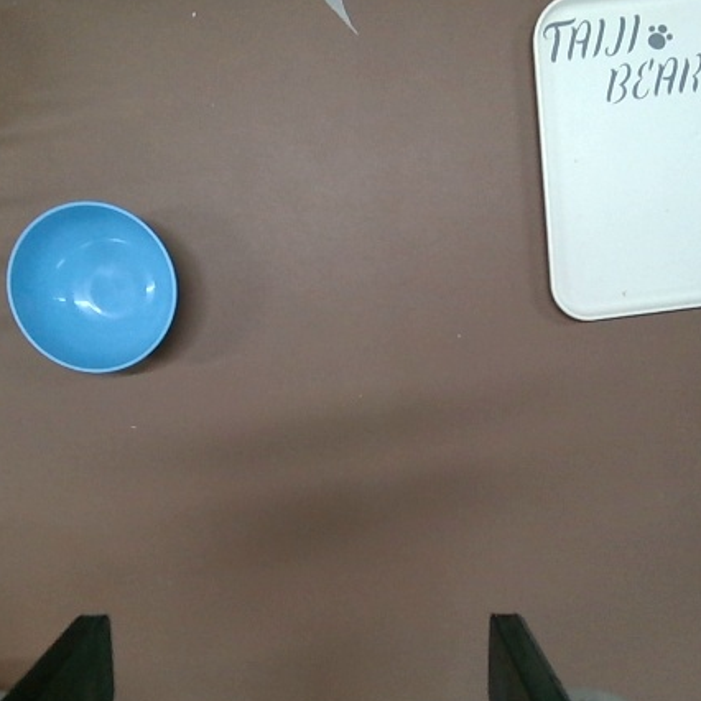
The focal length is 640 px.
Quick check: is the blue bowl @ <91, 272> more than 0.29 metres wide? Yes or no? no
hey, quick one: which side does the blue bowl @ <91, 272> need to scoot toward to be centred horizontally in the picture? right
